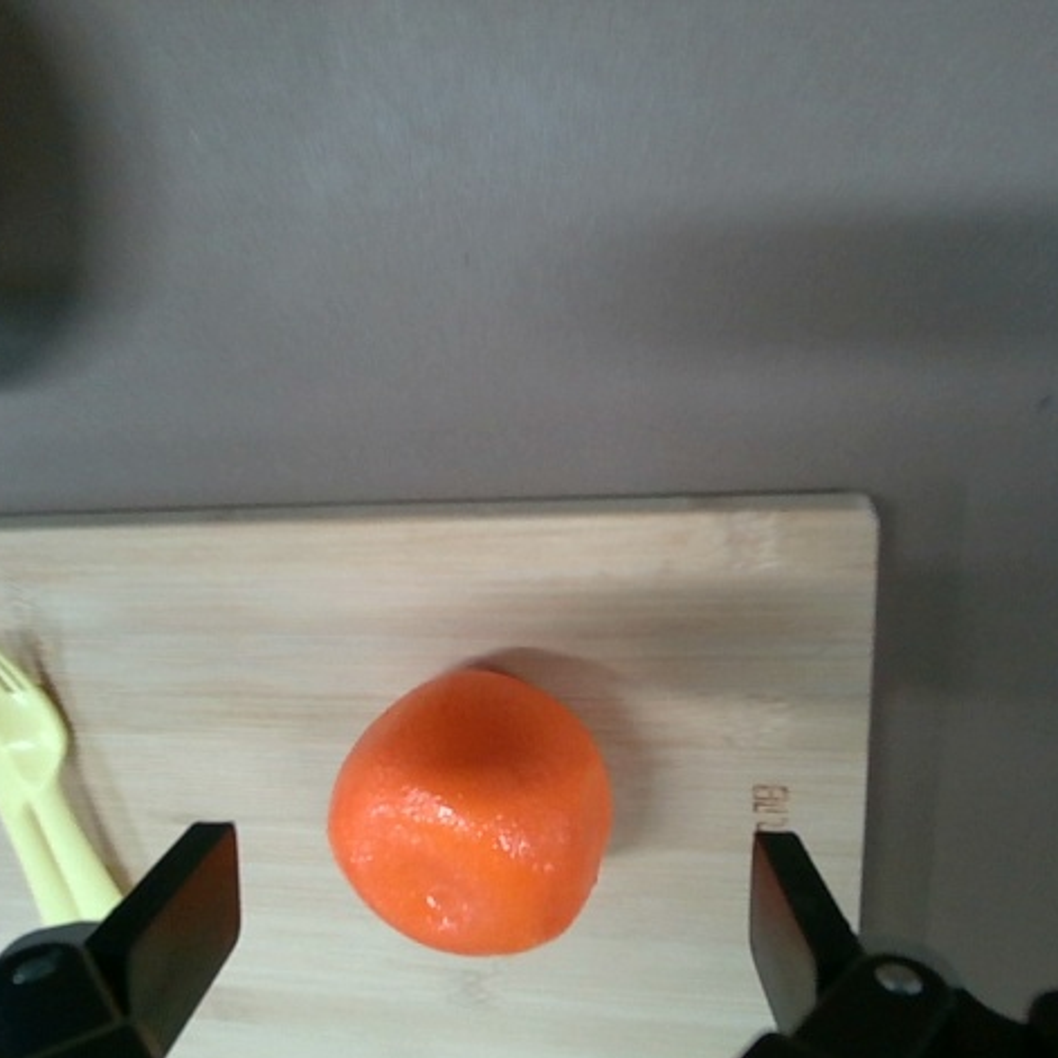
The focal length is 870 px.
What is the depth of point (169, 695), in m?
0.282
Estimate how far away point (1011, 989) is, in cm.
28.3
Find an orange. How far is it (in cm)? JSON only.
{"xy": [470, 809], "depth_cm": 20.7}
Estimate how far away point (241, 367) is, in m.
0.251
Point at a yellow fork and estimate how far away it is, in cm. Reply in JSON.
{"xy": [16, 742], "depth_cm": 29.1}
